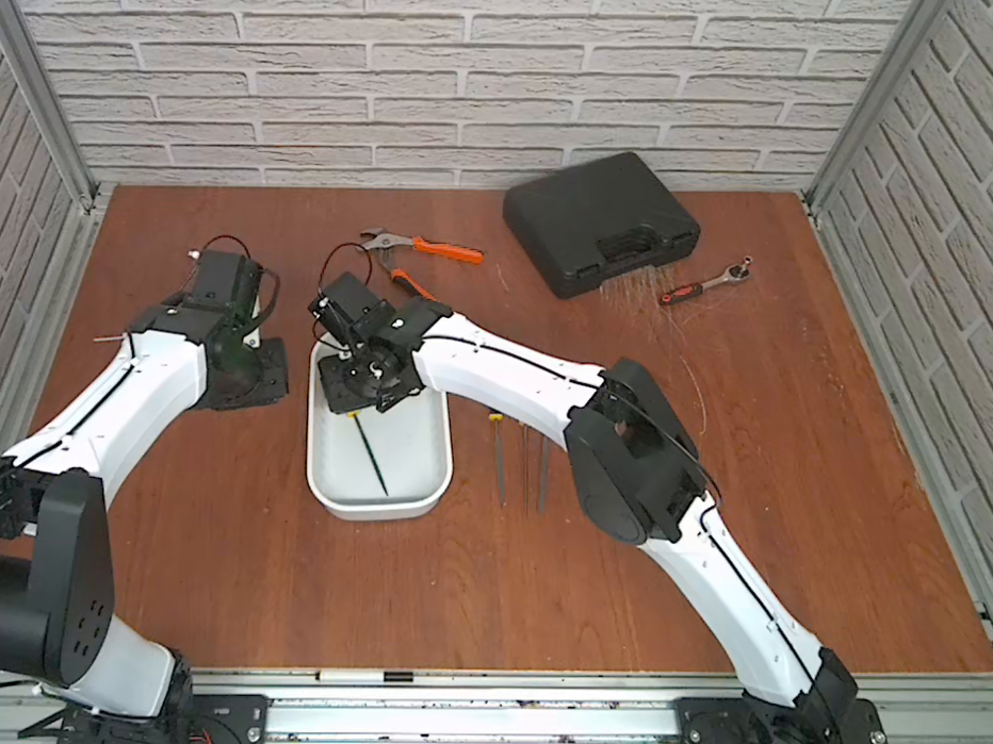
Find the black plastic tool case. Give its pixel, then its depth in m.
(583, 226), 1.127 m
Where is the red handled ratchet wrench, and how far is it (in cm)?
(684, 293), 110.0 cm
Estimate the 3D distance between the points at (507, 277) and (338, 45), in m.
0.407
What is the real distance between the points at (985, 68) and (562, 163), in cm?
54.9
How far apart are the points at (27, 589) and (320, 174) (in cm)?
88.0
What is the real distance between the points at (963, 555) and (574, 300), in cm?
55.2
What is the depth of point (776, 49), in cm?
107.6
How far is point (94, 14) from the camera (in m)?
1.030
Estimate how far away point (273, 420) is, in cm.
97.0
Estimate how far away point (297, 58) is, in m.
1.086
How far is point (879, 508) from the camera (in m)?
0.920
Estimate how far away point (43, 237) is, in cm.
115.8
